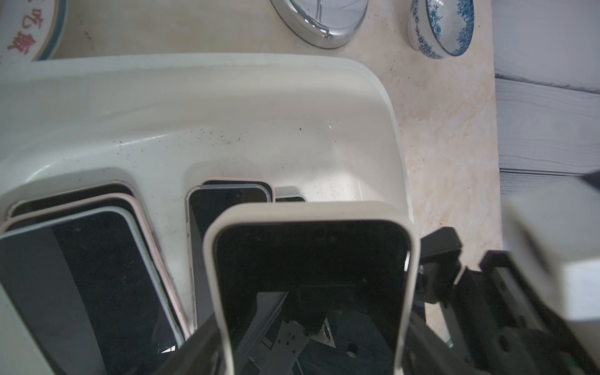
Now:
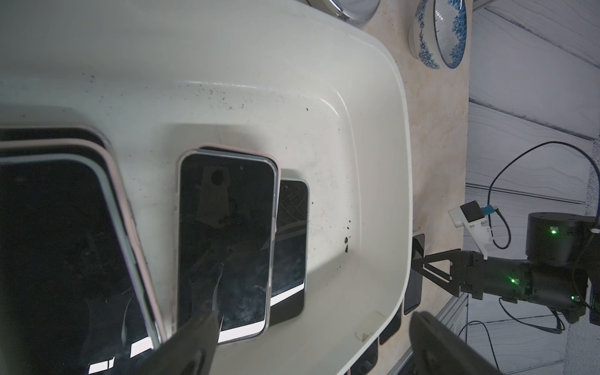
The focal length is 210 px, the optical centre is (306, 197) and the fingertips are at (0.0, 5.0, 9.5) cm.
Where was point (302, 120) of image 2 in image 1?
[297, 140]
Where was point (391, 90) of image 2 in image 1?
[374, 100]
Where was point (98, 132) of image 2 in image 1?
[127, 184]
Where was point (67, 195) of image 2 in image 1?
[107, 236]
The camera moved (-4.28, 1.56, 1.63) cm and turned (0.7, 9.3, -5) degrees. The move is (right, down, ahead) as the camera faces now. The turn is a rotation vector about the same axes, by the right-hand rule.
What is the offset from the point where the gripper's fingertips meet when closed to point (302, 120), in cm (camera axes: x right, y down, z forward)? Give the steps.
Match in image 1: (297, 140)
Lens distortion: small
Corrected for the turn = (297, 140) rotated by (-0.7, -9.3, 5) degrees = (267, 140)
Parallax in x = 267 - 302 = -35 px
Pixels from centre = 267 - 306 = -39 px
Depth = (focal length * move right - pixels from centre * move ahead) / parallax = (210 * (-4.28) - (-39) * 1.63) / (-35) = (-898.8 - (-63.57)) / (-35) = -835.23 / (-35) = 23.9 cm
Right of the camera ~ -0.4 cm
Down from the camera ~ -8.2 cm
Offset = (right, down, depth) - fingertips = (-0.4, -8.2, 23.9) - (0.0, 5.0, 9.5) = (-0.4, -13.2, 14.4) cm
Between the fingers? no
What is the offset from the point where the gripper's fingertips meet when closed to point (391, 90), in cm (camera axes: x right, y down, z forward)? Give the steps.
Match in image 1: (374, 100)
Lens distortion: small
Corrected for the turn = (374, 100) rotated by (-0.7, -9.3, 5) degrees = (345, 111)
Parallax in x = 345 - 391 = -46 px
Pixels from centre = 345 - 306 = 39 px
Depth = (focal length * move right - pixels from centre * move ahead) / parallax = (210 * (-4.28) - 39 * 1.63) / (-46) = (-898.8 - 63.57) / (-46) = -962.37 / (-46) = 20.9 cm
Right of the camera ~ 8.4 cm
Down from the camera ~ -10.0 cm
Offset = (right, down, depth) - fingertips = (8.4, -10.0, 20.9) - (0.0, 5.0, 9.5) = (8.4, -15.0, 11.4) cm
Between the fingers? no
